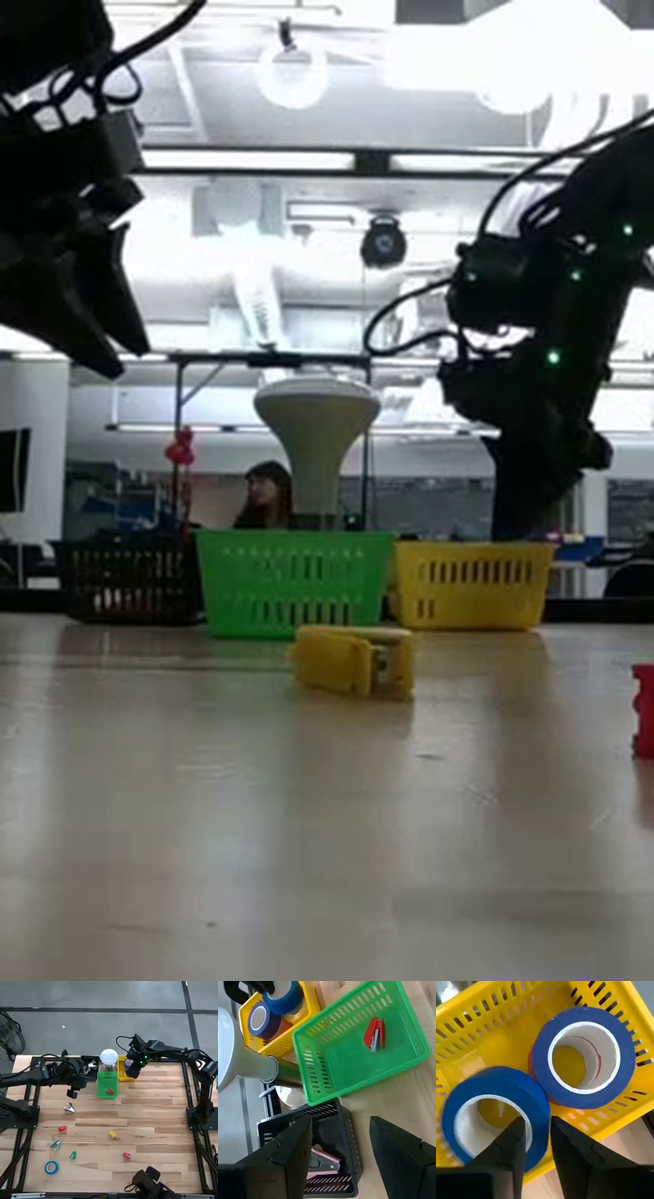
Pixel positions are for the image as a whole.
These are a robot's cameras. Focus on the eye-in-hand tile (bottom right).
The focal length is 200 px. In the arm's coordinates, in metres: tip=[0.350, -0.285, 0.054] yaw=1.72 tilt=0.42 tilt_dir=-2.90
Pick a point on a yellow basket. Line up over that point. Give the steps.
Yellow basket: pixel (651, 1063)
Where the gripper would land: (541, 1124)
Offset right in the picture: about 0.066 m
Offset up in the picture: about 0.036 m
Picture right, in the arm's axes = (cos(yaw), sin(yaw)) = (cos(1.72), sin(1.72)) = (-0.149, 0.989)
Picture up, in the arm's axes = (-sin(yaw), cos(yaw)) = (-0.989, -0.149)
Move = offset right * picture right + offset up * picture up = 0.066 * (-0.149, 0.989) + 0.036 * (-0.989, -0.149) = (-0.045, 0.060) m
Target = tip + move = (0.350, -0.285) + (-0.045, 0.060) = (0.305, -0.225) m
Length of the move = sqrt((-0.045)^2 + 0.060^2) = 0.075 m
Lined up already (within 0.02 m)? 0.075 >= 0.02, so no
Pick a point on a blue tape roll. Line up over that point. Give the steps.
Blue tape roll: pixel (490, 1115)
Where the gripper would land: (541, 1124)
Offset right in the picture: about -0.038 m
Offset up in the picture: about 0.002 m
Picture right, in the arm's axes = (cos(yaw), sin(yaw)) = (cos(1.72), sin(1.72)) = (-0.149, 0.989)
Picture up, in the arm's axes = (-sin(yaw), cos(yaw)) = (-0.989, -0.149)
Move = offset right * picture right + offset up * picture up = -0.038 * (-0.149, 0.989) + 0.002 * (-0.989, -0.149) = (0.004, -0.038) m
Target = tip + move = (0.350, -0.285) + (0.004, -0.038) = (0.354, -0.323) m
Length of the move = sqrt(0.004^2 + (-0.038)^2) = 0.038 m
Lined up already (within 0.02 m)? 0.038 >= 0.02, so no
